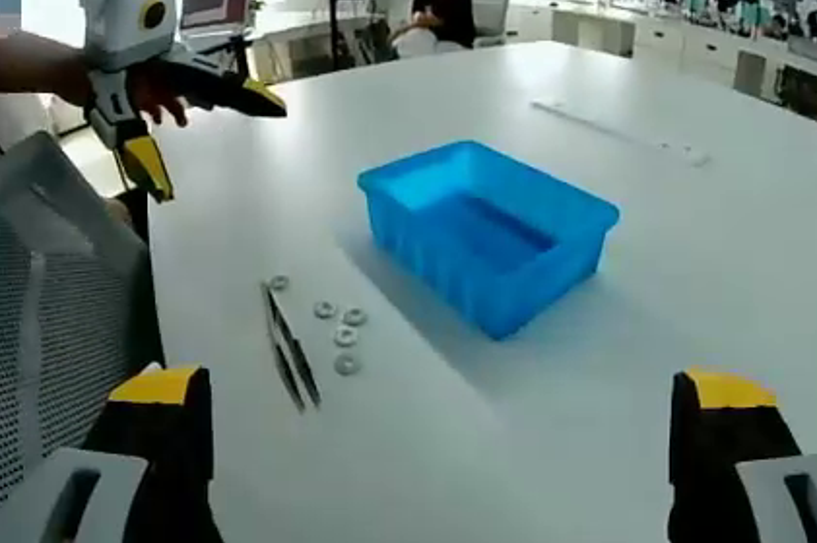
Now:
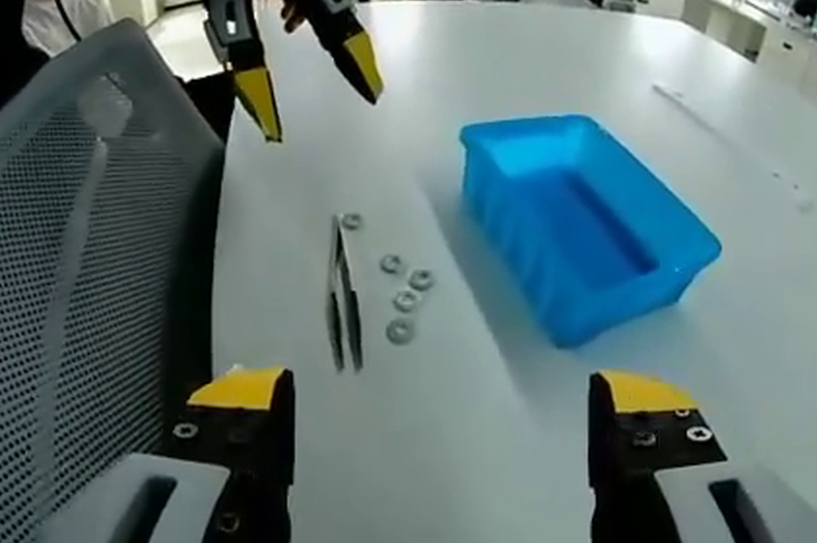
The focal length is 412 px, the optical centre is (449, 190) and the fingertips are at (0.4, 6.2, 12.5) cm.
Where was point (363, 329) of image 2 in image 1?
[313, 371]
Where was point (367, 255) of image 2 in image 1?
[300, 307]
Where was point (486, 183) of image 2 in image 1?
[391, 219]
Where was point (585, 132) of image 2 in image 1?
[471, 154]
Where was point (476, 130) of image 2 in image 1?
[371, 175]
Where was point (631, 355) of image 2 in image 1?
[567, 330]
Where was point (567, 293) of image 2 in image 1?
[485, 286]
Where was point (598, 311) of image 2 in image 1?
[520, 299]
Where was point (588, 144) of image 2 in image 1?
[477, 163]
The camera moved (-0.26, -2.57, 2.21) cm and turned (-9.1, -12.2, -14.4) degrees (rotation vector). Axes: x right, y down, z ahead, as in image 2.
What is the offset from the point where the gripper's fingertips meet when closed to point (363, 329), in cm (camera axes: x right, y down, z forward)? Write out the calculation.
Same point in image 1: (313, 371)
Lens distortion: too large to triangulate
Depth: about 21.7 cm
Right of the camera: about -4.8 cm
Down from the camera: about 7.8 cm
Offset = (right, down, depth) - fingertips = (-4.8, 7.8, 21.7) - (0.4, 6.2, 12.5) = (-5.2, 1.6, 9.2) cm
Would closing now pinch that exact spot? no
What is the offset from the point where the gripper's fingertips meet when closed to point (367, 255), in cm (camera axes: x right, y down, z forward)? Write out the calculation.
Same point in image 1: (300, 307)
Lens distortion: too large to triangulate
Depth: about 26.2 cm
Right of the camera = (x - centre x) * depth / focal length = (367 - 449) * 26.2 / 412 = -5.2 cm
Down from the camera = (y - centre y) * depth / focal length = (255 - 190) * 26.2 / 412 = 4.1 cm
Offset = (right, down, depth) - fingertips = (-5.2, 4.1, 26.2) - (0.4, 6.2, 12.5) = (-5.6, -2.1, 13.7) cm
Would closing now pinch that exact spot? no
